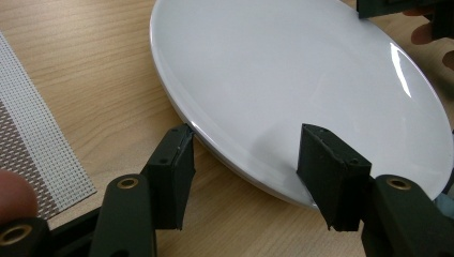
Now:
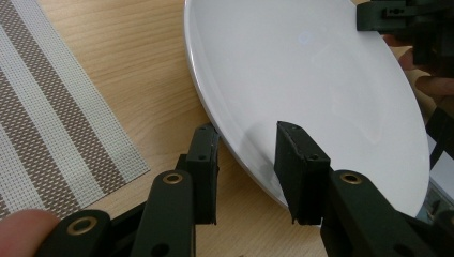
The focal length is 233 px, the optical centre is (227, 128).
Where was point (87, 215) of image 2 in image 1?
on the gripper
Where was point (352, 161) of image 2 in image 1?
hidden
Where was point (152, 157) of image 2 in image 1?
[101, 175]
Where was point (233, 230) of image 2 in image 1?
out of view
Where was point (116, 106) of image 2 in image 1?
[60, 111]
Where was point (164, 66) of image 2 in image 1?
[129, 62]
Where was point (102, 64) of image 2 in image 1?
[49, 61]
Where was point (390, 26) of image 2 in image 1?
moved
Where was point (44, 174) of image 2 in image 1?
out of view
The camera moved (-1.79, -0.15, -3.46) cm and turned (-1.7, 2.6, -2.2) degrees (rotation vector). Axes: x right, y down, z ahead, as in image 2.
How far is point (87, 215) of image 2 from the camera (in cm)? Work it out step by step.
Same point in image 1: it moves with the camera, so can't triangulate
Estimated depth ≈ 5.8 cm
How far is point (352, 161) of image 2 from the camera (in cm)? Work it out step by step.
Same point in image 1: hidden, so can't triangulate
Estimated depth ≈ 16.5 cm
